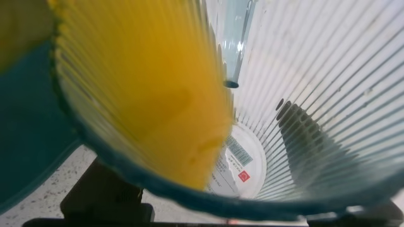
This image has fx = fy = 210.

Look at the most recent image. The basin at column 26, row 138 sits 10.8 cm from the camera.
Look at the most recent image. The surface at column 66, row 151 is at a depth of 10.8 cm.
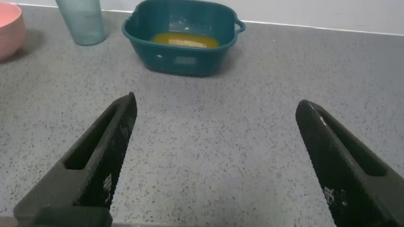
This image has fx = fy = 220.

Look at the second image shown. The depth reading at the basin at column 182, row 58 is 37.9 cm.
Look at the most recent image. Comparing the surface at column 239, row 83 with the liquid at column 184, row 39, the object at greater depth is the liquid at column 184, row 39.
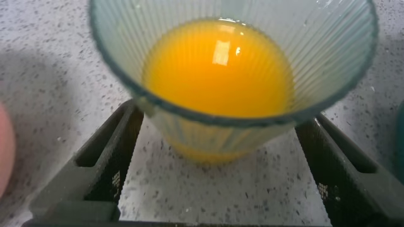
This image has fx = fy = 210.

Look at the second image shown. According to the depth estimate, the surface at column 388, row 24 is 62.9 cm from the camera.
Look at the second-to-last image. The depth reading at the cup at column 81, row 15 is 43.6 cm.
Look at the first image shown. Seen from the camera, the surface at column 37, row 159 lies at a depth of 10.3 cm.
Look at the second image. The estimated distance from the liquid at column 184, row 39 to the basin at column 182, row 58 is 16.1 cm.
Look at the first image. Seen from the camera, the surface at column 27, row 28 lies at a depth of 14.1 cm.
